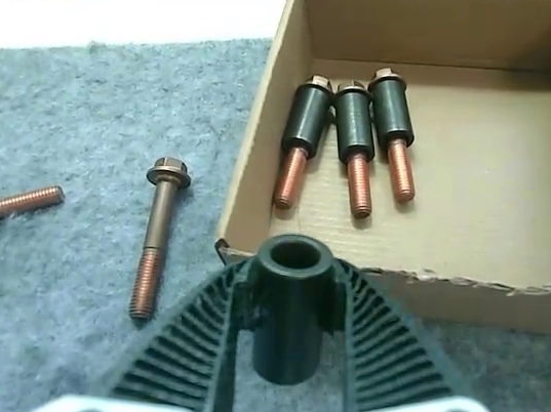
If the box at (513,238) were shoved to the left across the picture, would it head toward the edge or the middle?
The middle
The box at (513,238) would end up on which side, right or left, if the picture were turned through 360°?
Right
